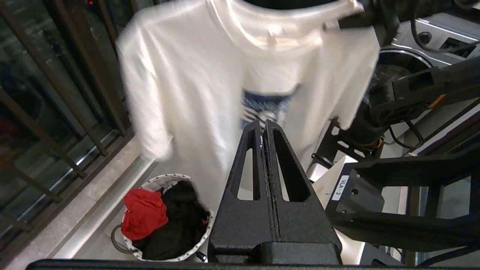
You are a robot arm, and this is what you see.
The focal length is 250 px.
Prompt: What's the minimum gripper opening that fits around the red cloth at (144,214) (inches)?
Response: 6.7 inches.

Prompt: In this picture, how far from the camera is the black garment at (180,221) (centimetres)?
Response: 100.4 centimetres.

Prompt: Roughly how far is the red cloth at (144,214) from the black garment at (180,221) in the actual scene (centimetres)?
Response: 14.6 centimetres.

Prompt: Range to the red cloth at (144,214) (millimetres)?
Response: 955 millimetres.

